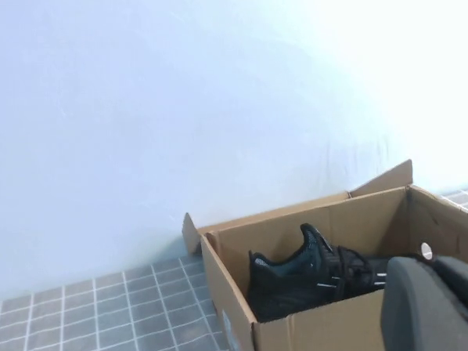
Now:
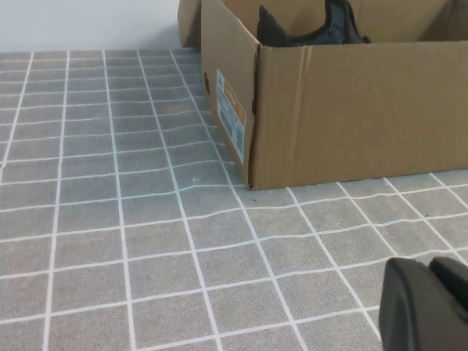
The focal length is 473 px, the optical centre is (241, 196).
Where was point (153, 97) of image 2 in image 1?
[172, 323]
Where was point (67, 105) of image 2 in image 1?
[101, 348]
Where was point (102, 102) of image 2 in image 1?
[130, 338]
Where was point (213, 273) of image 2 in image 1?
out of view
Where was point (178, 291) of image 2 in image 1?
out of view
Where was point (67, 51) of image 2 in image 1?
[93, 279]
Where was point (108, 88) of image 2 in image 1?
[132, 319]
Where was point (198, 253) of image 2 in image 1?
out of view
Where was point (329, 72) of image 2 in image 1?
[311, 329]
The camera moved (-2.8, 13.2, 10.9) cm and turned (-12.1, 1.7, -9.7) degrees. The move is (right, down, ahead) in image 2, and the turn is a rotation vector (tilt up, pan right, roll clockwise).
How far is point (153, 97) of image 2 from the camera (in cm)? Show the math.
Match in image 1: (172, 323)
Lens distortion: small
Without the rotation = (172, 323) rotated by (12.1, -1.7, 9.7) degrees = (148, 207)
Disparity in y = 207 - 97 = 110 px
Pixels from centre = 207 - 196 = 11 px
Depth = (focal length * move down - pixels from centre * move ahead) / disparity = (473 * 13.2 - 11 * 10.9) / 110 = (6243.6 - 119.9) / 110 = 6123.7 / 110 = 55.7 cm
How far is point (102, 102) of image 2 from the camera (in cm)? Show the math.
Match in image 1: (130, 338)
Lens distortion: small
Without the rotation = (130, 338) rotated by (12.1, -1.7, 9.7) degrees = (106, 214)
Disparity in y = 214 - 102 = 112 px
Pixels from centre = 214 - 196 = 18 px
Depth = (focal length * move down - pixels from centre * move ahead) / disparity = (473 * 13.2 - 18 * 10.9) / 112 = (6243.6 - 196.2) / 112 = 6047.4 / 112 = 54.0 cm
